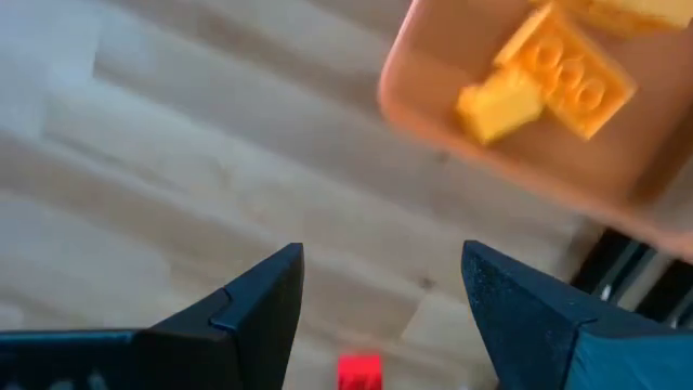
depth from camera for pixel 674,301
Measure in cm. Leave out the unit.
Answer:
23.7
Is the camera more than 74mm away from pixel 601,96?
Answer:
Yes
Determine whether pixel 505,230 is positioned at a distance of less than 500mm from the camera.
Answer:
Yes
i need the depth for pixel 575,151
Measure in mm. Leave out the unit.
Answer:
218
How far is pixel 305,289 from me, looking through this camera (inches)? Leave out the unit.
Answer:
9.8
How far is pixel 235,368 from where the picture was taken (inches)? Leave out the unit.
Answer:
2.3
